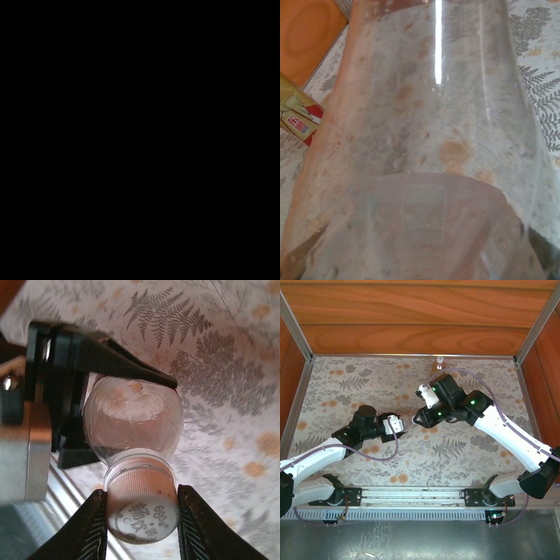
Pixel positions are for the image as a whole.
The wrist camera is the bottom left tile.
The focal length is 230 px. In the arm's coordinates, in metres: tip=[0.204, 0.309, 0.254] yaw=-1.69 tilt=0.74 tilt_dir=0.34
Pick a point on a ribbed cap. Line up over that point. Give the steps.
Ribbed cap: pixel (144, 520)
Going straight down, the gripper lands at: (141, 498)
Gap right in the picture ≈ 0.008 m
Gap up in the picture ≈ -0.005 m
Picture right, in the arm's axes = (cos(yaw), sin(yaw)) = (cos(-1.69), sin(-1.69)) = (-0.119, -0.993)
Picture up, in the arm's axes = (-sin(yaw), cos(yaw)) = (0.993, -0.119)
Move = gap right × picture right + gap up × picture up = 0.008 × (-0.119, -0.993) + (-0.005) × (0.993, -0.119) = (-0.006, -0.007) m
New position = tip + move = (0.204, 0.309) + (-0.006, -0.007) = (0.198, 0.302) m
Distance to move = √((-0.006)² + (-0.007)²) = 0.009 m
Lined up before moving (within 0.02 m)? 0.009 < 0.02, so yes
